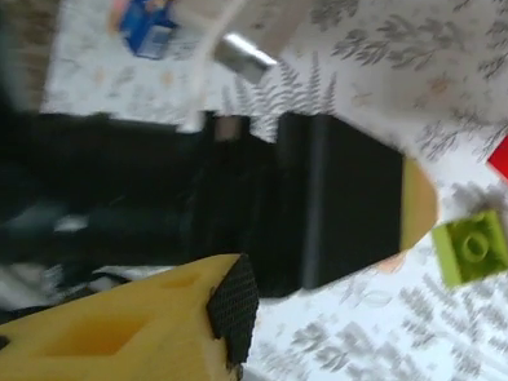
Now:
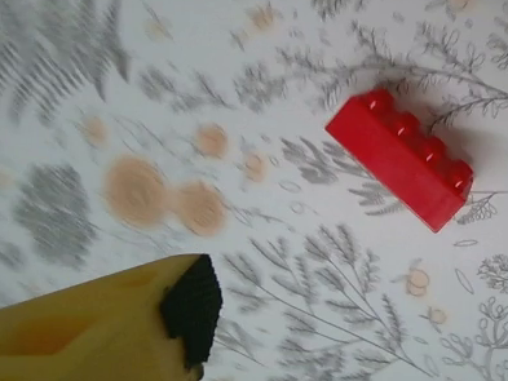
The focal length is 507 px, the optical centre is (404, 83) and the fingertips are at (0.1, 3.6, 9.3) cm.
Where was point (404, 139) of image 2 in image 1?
out of view
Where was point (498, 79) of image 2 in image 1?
out of view
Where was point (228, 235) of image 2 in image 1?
[404, 272]
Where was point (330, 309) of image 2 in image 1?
[493, 349]
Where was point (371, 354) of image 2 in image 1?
out of view
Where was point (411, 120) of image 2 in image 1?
out of view
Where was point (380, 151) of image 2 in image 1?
out of view
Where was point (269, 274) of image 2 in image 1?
[438, 311]
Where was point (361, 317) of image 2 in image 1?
out of view
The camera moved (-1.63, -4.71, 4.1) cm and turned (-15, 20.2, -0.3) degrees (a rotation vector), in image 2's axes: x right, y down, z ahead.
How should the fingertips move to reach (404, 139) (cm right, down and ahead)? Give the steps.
Match in image 1: out of view, so can't triangulate
Depth ~ 20.6 cm
Right of the camera = (x - centre x) * depth / focal length = (404 - 404) * 20.6 / 507 = 0.0 cm
Down from the camera = (y - centre y) * depth / focal length = (139 - 83) * 20.6 / 507 = 2.3 cm
From the fingertips = (right, down, depth) - fingertips = (0.0, 2.3, 20.6) - (0.1, 3.6, 9.3) = (-0.1, -1.3, 11.3) cm
Would closing now pinch that exact spot? no
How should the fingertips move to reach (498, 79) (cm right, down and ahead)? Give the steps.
Match in image 1: out of view, so can't triangulate
Depth ~ 22.4 cm
Right of the camera = (x - centre x) * depth / focal length = (498 - 404) * 22.4 / 507 = 4.2 cm
Down from the camera = (y - centre y) * depth / focal length = (79 - 83) * 22.4 / 507 = -0.2 cm
From the fingertips = (right, down, depth) - fingertips = (4.2, -0.2, 22.4) - (0.1, 3.6, 9.3) = (4.1, -3.8, 13.1) cm
Would closing now pinch that exact spot? no
